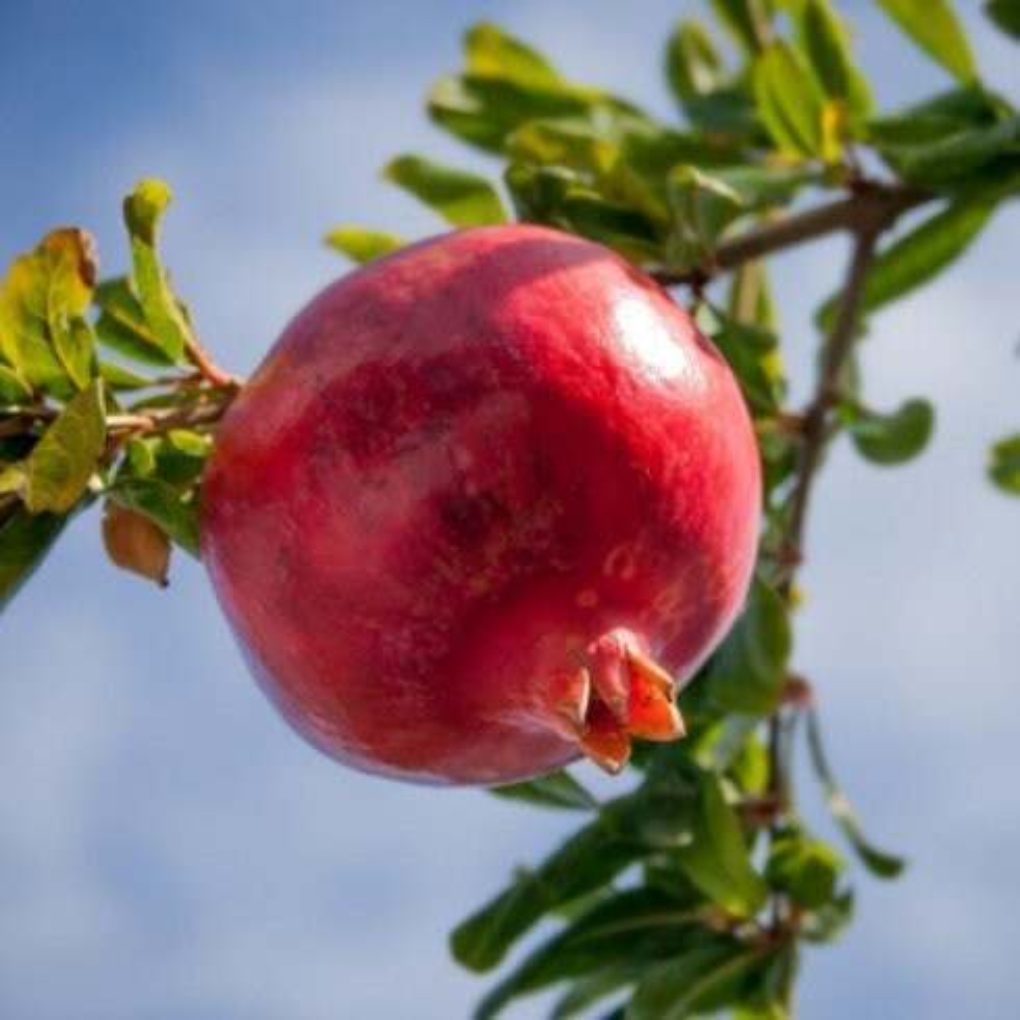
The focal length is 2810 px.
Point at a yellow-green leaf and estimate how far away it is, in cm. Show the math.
Location: (153, 269)
Edges: (140, 182), (171, 361)
Size in pixels = sqrt((171 - 140)**2 + (361 - 182)**2) = 182 px
True size ~ 2.8 cm
Distance = focal length * true size / size in pixels = 2810 * 2.8 / 182 = 43.2 cm
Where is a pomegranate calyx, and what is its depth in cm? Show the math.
Location: (619, 700)
Edges: (613, 773), (623, 629)
Size in pixels = sqrt((623 - 613)**2 + (773 - 629)**2) = 144 px
True size ~ 2.0 cm
Distance = focal length * true size / size in pixels = 2810 * 2.0 / 144 = 39.0 cm
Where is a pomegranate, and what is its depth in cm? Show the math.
Location: (486, 508)
Edges: (302, 733), (665, 292)
Size in pixels = sqrt((665 - 302)**2 + (733 - 292)**2) = 571 px
True size ~ 8.0 cm
Distance = focal length * true size / size in pixels = 2810 * 8.0 / 571 = 39.4 cm
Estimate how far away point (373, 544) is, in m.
0.390
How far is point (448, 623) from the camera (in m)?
0.388
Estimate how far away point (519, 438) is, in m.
0.388
